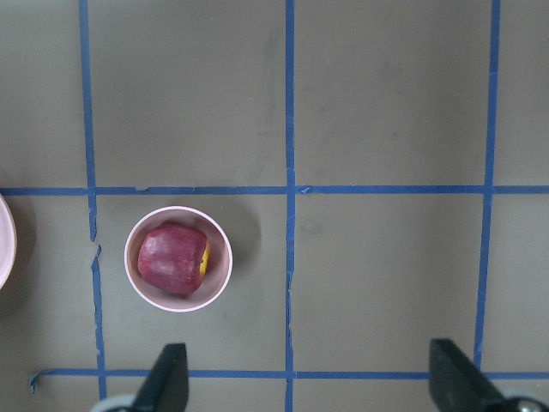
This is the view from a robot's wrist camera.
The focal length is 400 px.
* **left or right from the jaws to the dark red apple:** Left.
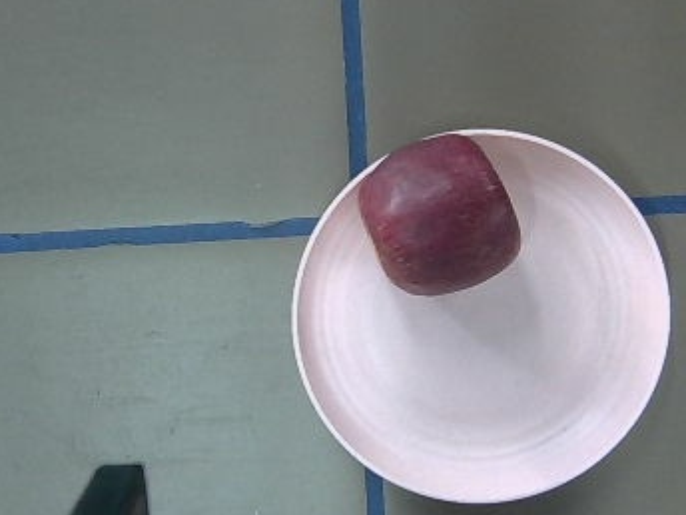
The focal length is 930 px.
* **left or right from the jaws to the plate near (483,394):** Right.
